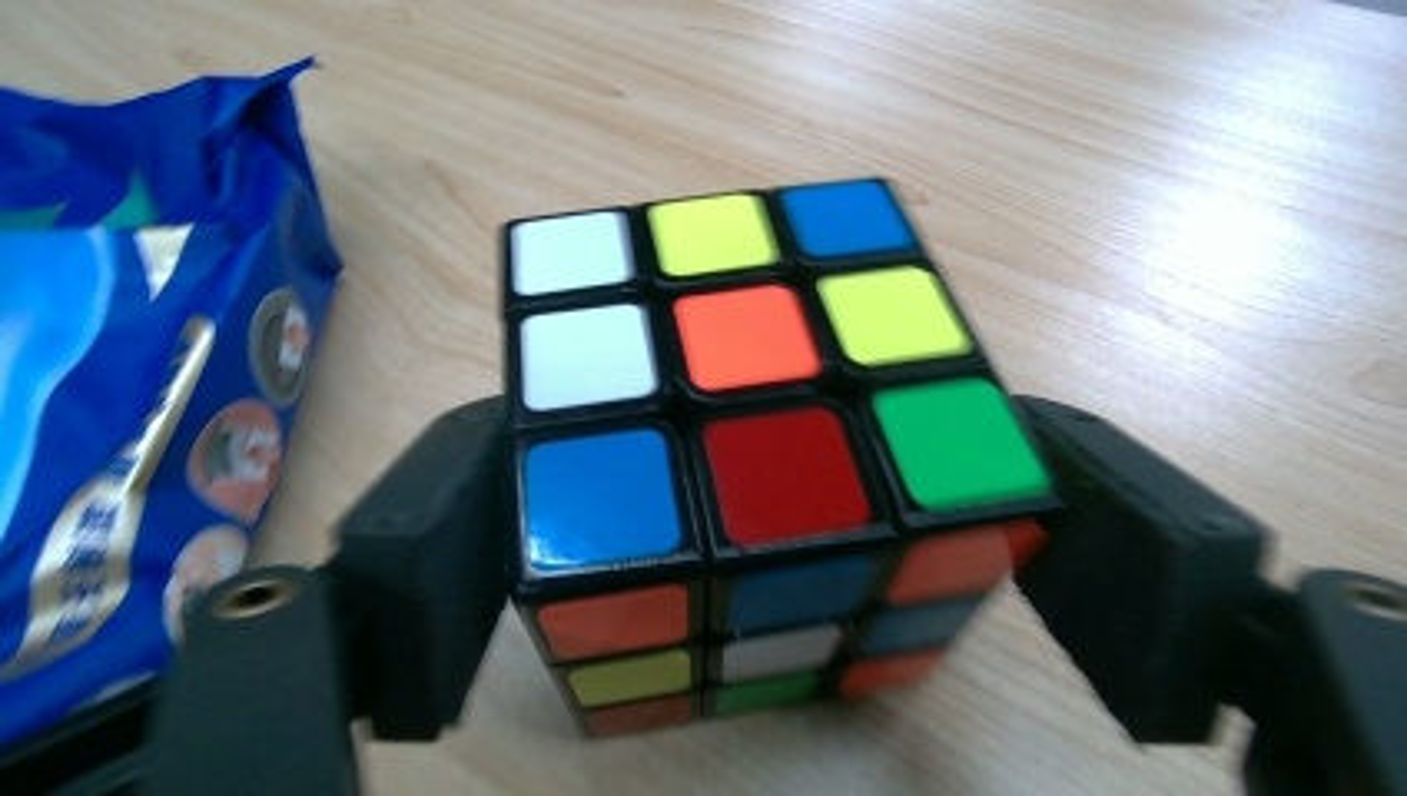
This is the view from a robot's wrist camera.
Can you estimate how wide the scrambled puzzle cube actually is? No need to be exact.
Answer: ~5 centimeters
Measure the scrambled puzzle cube for me, longest side. No need to be exact.
Answer: ~8 centimeters
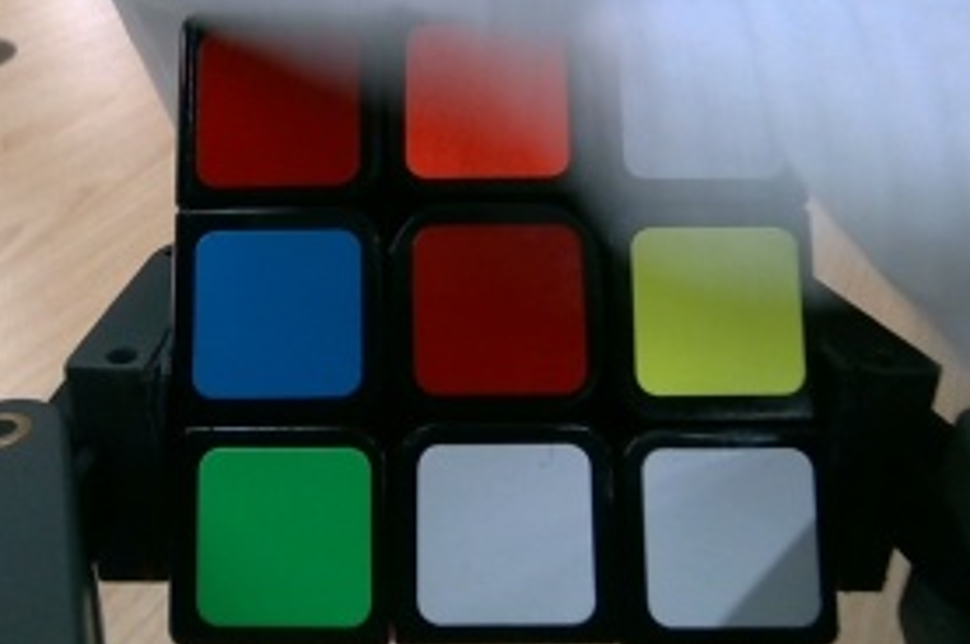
Can you estimate how wide the multicoloured puzzle cube actually is? No need to be exact.
Answer: ~6 centimeters
